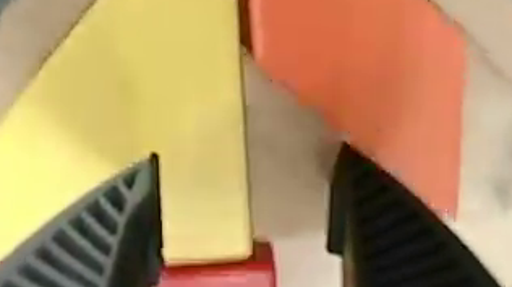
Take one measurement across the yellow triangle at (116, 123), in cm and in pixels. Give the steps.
True size ≈ 4.4 cm
Edges: (44, 65), (248, 229)
Size in the image = √((248 − 44)² + (229 − 65)²) = 262 px
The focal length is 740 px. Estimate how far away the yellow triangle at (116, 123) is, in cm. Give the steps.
Depth = focal length × true size / size in the image = 740 × 4.4 / 262 = 12.4 cm
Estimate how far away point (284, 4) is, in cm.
11.3
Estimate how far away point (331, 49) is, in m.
0.12
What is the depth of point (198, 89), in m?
0.12
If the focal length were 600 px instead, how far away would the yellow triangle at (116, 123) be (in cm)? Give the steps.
Depth = focal length × true size / size in the image = 600 × 4.4 / 262 = 10.1 cm
